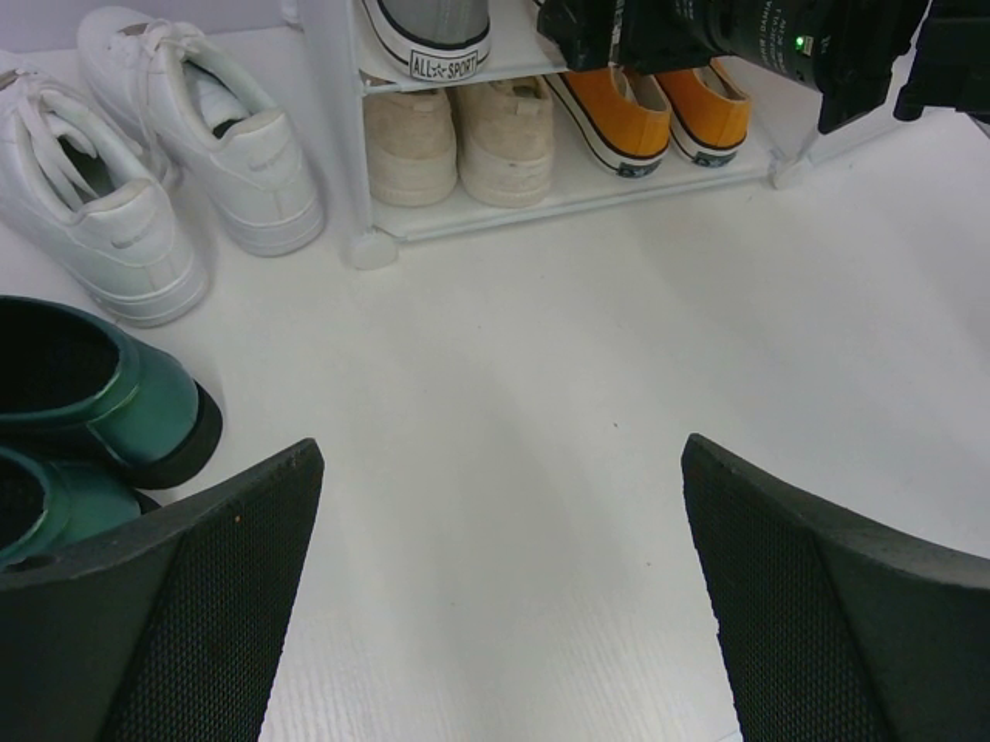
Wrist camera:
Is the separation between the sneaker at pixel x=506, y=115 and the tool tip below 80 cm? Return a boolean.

True

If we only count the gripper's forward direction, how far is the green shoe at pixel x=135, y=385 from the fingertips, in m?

0.118 m

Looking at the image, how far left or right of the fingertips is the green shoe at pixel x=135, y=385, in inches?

Left by 7.6 in

